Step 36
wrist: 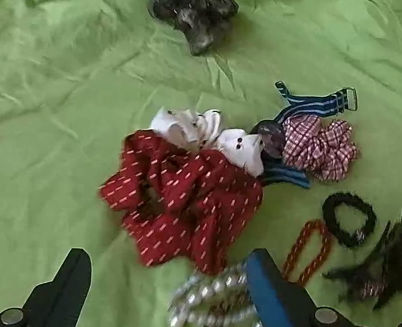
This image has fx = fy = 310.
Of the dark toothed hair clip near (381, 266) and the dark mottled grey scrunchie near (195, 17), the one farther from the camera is the dark mottled grey scrunchie.
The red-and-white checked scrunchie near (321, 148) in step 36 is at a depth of 24.9 cm.
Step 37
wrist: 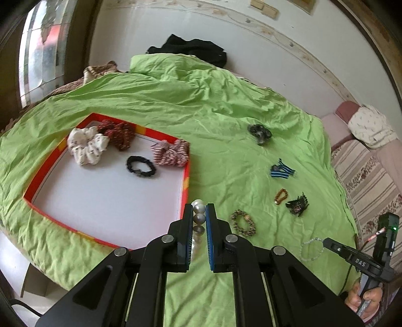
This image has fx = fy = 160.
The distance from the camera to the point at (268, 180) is 42.3 cm.
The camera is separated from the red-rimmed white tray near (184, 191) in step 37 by 26.5 cm.
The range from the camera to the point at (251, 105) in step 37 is 60.2 cm.
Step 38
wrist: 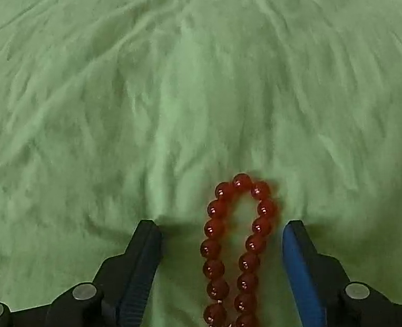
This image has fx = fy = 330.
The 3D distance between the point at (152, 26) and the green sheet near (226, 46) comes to 4.3 cm.
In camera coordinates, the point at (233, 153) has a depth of 13.2 cm.
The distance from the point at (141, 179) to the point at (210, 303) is 5.3 cm.
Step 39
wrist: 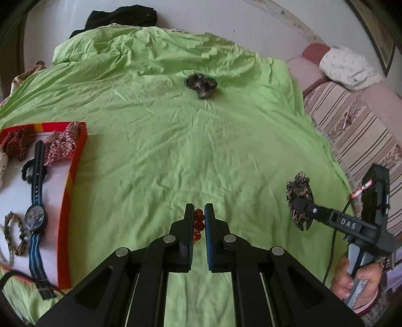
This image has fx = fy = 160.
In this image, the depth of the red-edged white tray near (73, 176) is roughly 16.9 cm.
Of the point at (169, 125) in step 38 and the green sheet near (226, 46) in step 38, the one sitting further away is the green sheet near (226, 46) in step 38.
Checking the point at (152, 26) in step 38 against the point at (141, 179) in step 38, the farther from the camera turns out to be the point at (152, 26) in step 38.
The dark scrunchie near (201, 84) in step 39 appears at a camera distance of 39.8 cm.
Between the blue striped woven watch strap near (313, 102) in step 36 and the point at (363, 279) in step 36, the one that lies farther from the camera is the blue striped woven watch strap near (313, 102) in step 36.
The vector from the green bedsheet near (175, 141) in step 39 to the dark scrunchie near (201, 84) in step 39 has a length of 22.6 cm.
